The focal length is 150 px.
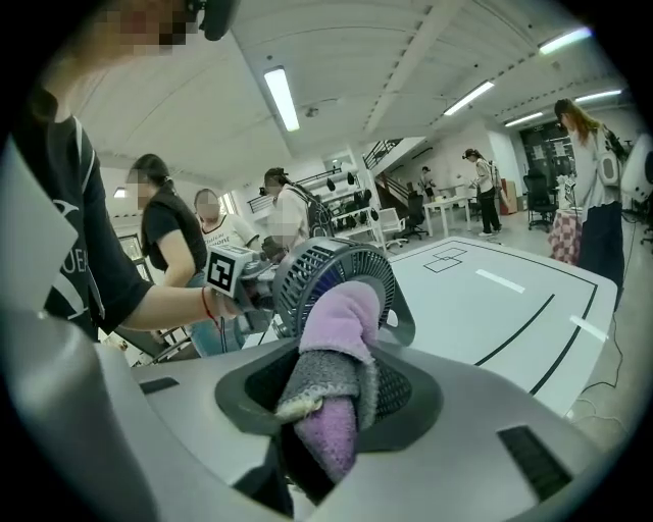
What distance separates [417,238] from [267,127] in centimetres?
387.4

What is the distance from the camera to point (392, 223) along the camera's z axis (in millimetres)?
3162

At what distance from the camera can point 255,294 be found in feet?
0.780

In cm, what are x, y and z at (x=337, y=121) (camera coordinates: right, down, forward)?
(15.2, -286.5, 247.4)

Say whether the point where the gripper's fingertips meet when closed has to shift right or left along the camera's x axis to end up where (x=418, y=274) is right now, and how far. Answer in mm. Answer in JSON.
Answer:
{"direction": "right", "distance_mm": 260}

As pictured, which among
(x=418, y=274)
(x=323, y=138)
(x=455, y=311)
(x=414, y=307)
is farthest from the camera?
(x=323, y=138)

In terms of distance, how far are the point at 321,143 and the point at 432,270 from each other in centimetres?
410.2

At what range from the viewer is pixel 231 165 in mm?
2719

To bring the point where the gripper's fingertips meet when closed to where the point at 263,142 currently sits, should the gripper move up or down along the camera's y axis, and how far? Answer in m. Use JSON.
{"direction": "up", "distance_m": 2.394}

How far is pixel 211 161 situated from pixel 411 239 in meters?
4.709

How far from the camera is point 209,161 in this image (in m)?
2.213

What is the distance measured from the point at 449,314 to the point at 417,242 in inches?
135.73

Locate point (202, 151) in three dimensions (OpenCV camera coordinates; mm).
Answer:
(-2168, -1909, 1833)

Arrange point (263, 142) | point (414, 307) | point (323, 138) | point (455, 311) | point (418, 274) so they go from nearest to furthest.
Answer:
point (455, 311) → point (414, 307) → point (418, 274) → point (263, 142) → point (323, 138)

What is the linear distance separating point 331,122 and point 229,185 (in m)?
2.927

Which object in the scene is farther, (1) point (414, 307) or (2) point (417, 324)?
(1) point (414, 307)

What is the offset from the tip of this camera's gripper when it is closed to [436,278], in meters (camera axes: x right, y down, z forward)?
(0.282, -0.012, 0.245)

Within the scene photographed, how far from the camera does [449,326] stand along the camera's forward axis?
0.698 ft

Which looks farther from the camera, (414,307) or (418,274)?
(418,274)

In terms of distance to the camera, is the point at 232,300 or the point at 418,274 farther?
the point at 418,274

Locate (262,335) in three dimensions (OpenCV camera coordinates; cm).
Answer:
(-17.5, 19.1, 36.3)

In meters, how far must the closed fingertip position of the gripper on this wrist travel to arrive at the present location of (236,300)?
0.193

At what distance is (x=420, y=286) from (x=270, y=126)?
315.0 centimetres

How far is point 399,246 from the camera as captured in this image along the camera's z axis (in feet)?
11.035

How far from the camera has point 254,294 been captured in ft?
0.778

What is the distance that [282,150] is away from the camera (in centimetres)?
294.9

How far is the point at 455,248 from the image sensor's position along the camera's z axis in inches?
18.10
